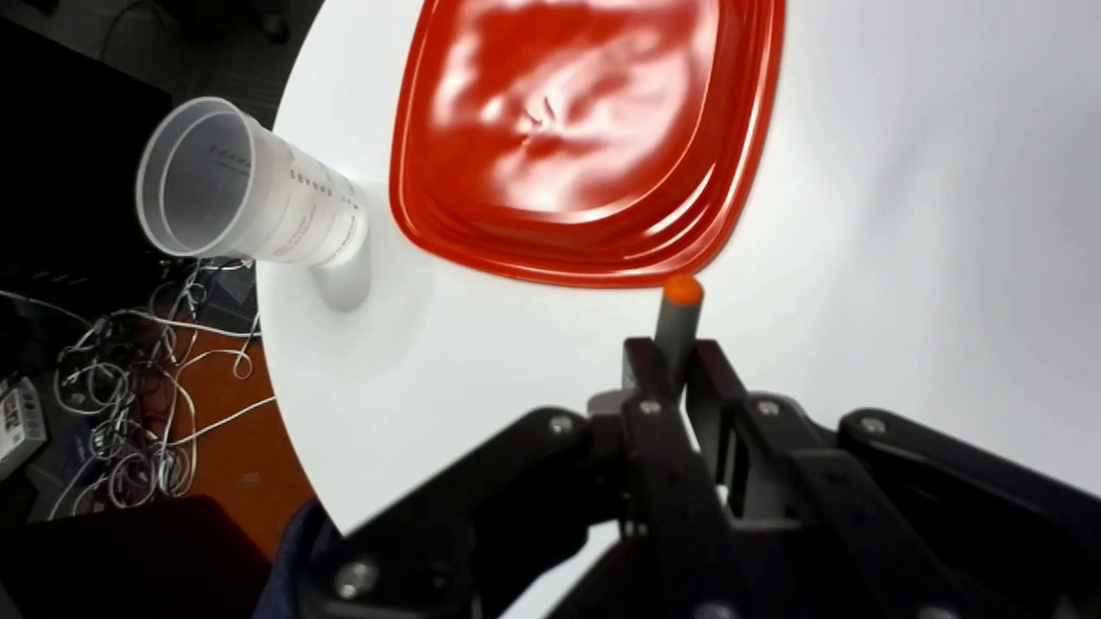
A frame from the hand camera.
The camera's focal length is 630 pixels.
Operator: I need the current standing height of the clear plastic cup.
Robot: Its top is 0.112 m up.
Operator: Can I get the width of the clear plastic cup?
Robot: Something like 0.077 m.
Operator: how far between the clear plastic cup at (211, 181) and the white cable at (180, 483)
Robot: I get 1.374 m.
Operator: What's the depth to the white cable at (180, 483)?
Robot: It's roughly 1.498 m from the lens.
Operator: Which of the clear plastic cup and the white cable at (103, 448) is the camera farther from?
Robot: The white cable is deeper.
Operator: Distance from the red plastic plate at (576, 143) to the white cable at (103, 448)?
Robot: About 1.746 m.
